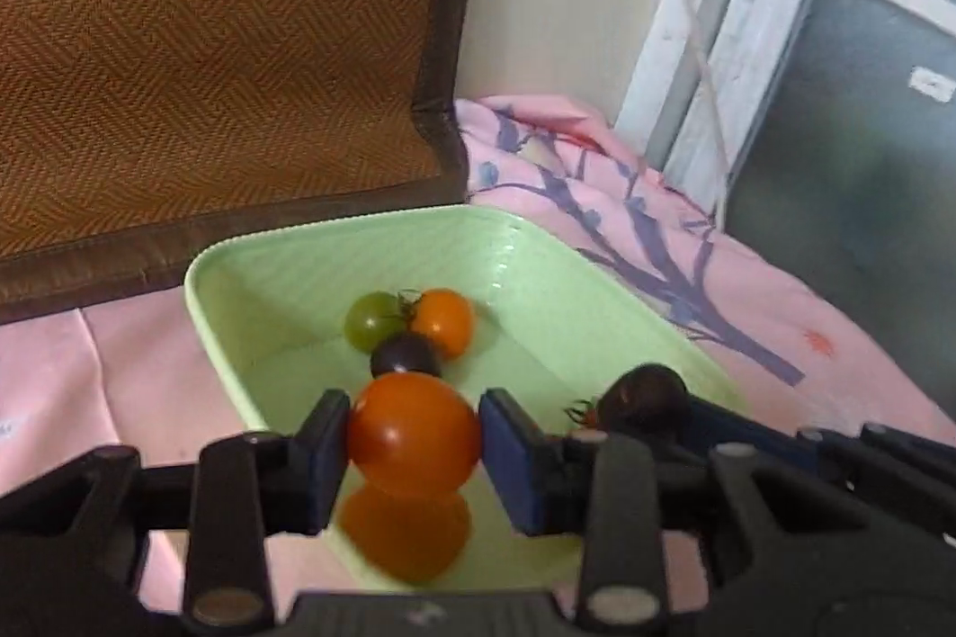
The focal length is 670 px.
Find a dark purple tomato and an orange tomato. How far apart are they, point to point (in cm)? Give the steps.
Dark purple tomato: at (406, 354), depth ≈ 25.9 cm
Orange tomato: at (414, 444), depth ≈ 13.9 cm
Gap across the image ≈ 0.5 cm
Depth gap = 25.9 − 13.9 = 12.0 cm
Distance = √(gap across the image² + depth gap²) = √(0.5² + 12.0²) = 12.0 cm
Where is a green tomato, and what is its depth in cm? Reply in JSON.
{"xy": [373, 318], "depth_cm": 27.2}
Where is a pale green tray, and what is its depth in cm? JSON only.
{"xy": [274, 262], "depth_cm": 26.4}
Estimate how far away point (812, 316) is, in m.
0.41
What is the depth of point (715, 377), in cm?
24.2
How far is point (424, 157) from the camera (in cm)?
43.8
